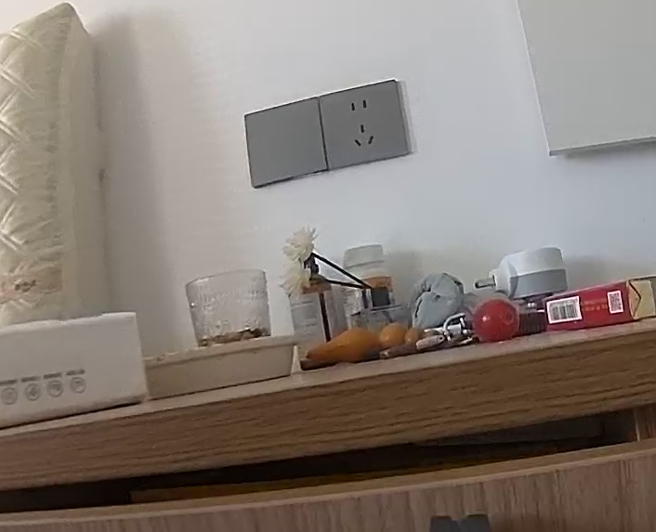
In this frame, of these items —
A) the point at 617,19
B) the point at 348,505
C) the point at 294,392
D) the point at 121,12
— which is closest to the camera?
the point at 348,505

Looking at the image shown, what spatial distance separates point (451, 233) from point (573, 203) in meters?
0.126

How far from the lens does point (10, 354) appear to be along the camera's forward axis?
0.371 meters

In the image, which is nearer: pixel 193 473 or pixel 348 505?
pixel 348 505

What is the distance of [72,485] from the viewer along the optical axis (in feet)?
0.901

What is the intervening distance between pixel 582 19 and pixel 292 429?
578 mm

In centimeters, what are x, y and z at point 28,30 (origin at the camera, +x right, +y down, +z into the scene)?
(-36.8, -29.0, 74.6)

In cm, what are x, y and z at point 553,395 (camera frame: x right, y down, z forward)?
(7.2, 4.1, 21.0)

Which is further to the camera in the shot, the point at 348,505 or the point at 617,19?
the point at 617,19

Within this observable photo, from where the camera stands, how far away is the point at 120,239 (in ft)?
2.581

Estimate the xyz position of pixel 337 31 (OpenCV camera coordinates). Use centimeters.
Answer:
(0.3, -26.0, 73.6)

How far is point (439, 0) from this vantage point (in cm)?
70.8

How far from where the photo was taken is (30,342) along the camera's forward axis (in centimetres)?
37.9

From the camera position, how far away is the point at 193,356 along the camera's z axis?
0.463 meters

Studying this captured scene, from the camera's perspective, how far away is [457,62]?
2.286ft

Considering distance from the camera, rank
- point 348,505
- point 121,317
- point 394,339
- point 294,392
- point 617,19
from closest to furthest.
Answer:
point 348,505 → point 294,392 → point 121,317 → point 394,339 → point 617,19

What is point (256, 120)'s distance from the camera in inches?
29.57

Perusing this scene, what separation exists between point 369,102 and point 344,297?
214mm

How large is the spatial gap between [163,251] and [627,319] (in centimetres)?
55.9

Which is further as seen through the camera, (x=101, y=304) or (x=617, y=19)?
(x=101, y=304)

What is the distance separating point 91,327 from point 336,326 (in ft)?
0.988

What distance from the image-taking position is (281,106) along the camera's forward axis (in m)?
0.745

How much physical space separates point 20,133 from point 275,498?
662 mm
